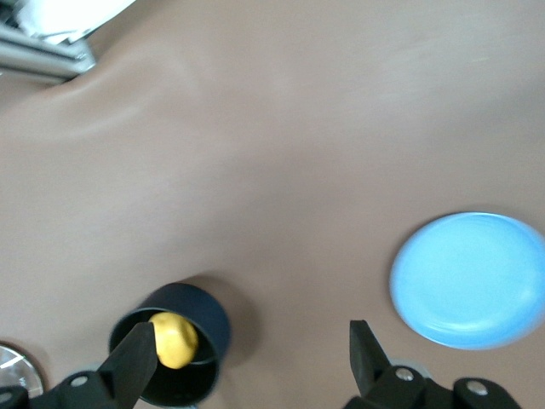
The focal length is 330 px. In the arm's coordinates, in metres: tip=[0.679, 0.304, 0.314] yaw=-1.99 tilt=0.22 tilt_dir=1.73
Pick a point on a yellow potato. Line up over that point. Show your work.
Yellow potato: pixel (176, 338)
Where the gripper would land: (306, 194)
Error right in the picture ≈ -0.184 m
Error up in the picture ≈ -0.208 m
Picture right, in the arm's axes = (cos(yaw), sin(yaw)) = (cos(-1.99), sin(-1.99)) = (-0.407, -0.913)
Picture up, in the arm's axes = (-sin(yaw), cos(yaw)) = (0.913, -0.407)
Move = error right × picture right + error up × picture up = -0.184 × (-0.407, -0.913) + (-0.208) × (0.913, -0.407) = (-0.115, 0.253) m
New position = tip + move = (0.679, 0.304) + (-0.115, 0.253) = (0.564, 0.557) m
Length of the move = √((-0.115)² + 0.253²) = 0.278 m
Lined up already (within 0.02 m)? 0.278 ≥ 0.02, so no
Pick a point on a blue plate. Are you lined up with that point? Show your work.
Blue plate: pixel (468, 277)
Where the gripper would land: (306, 194)
Error right in the picture ≈ 0.229 m
Error up in the picture ≈ -0.110 m
Picture right, in the arm's axes = (cos(yaw), sin(yaw)) = (cos(-1.99), sin(-1.99)) = (-0.407, -0.913)
Picture up, in the arm's axes = (-sin(yaw), cos(yaw)) = (0.913, -0.407)
Move = error right × picture right + error up × picture up = 0.229 × (-0.407, -0.913) + (-0.110) × (0.913, -0.407) = (-0.194, -0.164) m
New position = tip + move = (0.679, 0.304) + (-0.194, -0.164) = (0.485, 0.140) m
Length of the move = √((-0.194)² + (-0.164)²) = 0.254 m
Lined up (within 0.02 m)? 0.254 ≥ 0.02, so no
